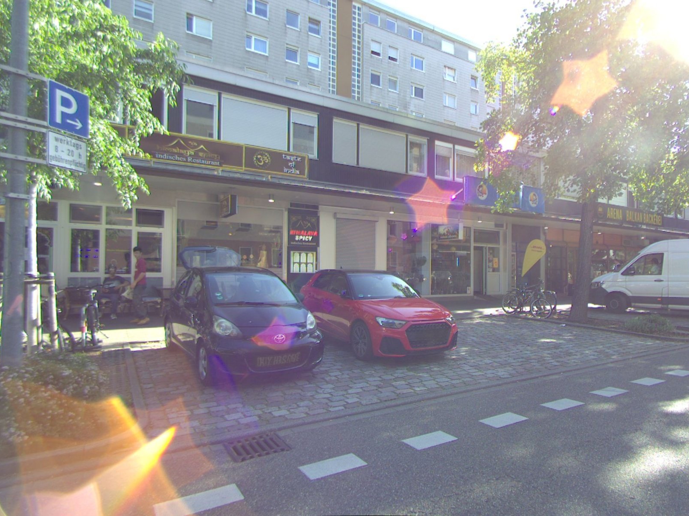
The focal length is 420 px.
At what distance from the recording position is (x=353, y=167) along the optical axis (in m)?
15.6

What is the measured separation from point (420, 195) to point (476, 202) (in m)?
2.38

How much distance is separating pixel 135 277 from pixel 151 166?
2605 mm

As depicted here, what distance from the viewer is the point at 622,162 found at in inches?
421

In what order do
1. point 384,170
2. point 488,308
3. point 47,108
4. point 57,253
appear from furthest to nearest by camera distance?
point 384,170
point 488,308
point 57,253
point 47,108

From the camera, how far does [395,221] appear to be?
18.7 metres

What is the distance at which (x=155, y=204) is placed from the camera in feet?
41.0

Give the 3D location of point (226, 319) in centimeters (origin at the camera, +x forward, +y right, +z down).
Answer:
(546, -148, 75)

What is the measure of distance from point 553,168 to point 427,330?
8.00m

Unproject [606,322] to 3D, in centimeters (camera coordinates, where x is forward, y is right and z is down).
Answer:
(1084, 700, 166)

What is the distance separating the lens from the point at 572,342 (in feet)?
27.1

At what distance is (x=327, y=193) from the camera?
43.2ft

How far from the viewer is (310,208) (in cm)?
1475

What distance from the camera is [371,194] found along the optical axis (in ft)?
44.4

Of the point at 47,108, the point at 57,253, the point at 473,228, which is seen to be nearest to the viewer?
the point at 47,108

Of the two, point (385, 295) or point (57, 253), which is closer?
point (385, 295)

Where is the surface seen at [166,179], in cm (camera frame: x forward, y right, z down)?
(1157, -467, -200)

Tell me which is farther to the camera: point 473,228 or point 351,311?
point 473,228

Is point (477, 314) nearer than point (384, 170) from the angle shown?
Yes

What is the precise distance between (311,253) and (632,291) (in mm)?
11075

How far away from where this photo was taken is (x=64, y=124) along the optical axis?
418cm

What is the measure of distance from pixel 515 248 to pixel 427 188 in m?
6.60

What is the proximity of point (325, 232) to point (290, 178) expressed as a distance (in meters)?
2.14
